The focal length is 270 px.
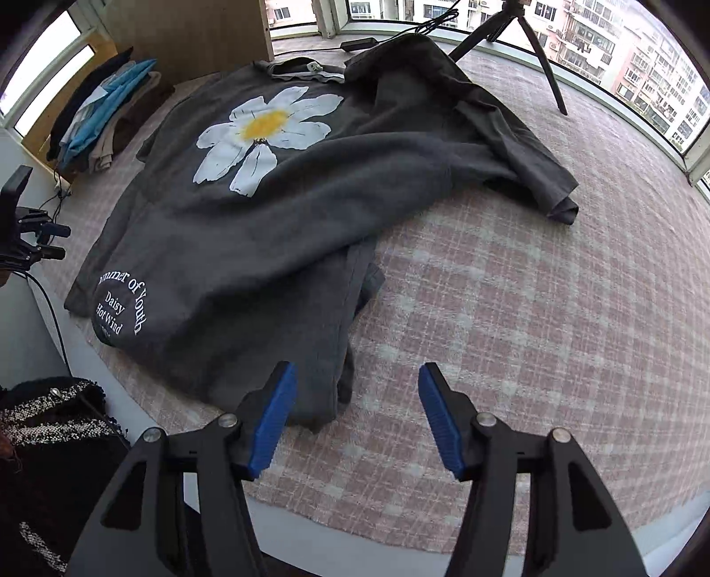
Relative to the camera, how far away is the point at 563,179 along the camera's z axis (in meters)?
0.189

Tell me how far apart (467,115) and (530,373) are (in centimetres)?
25.4

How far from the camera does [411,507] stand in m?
0.153

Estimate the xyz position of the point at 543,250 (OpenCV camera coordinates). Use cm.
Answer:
(16.6, -4.2, 19.7)

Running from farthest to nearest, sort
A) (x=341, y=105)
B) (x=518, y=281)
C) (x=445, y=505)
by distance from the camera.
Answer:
(x=341, y=105), (x=518, y=281), (x=445, y=505)

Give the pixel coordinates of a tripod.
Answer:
(533, 45)

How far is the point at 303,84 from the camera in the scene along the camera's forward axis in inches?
10.95

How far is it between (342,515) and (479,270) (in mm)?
215

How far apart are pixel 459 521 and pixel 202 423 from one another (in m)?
0.219

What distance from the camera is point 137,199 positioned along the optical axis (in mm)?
252

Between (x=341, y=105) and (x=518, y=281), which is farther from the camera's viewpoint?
(x=341, y=105)

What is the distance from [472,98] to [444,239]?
0.179 metres

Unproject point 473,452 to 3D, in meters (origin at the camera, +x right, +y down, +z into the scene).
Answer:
(0.033, 0.043, 0.062)

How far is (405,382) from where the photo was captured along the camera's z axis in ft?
0.595

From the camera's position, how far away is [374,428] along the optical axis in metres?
0.174

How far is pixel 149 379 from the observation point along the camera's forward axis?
19.9cm

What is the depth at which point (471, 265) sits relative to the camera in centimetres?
20.1

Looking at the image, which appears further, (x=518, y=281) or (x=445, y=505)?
(x=518, y=281)
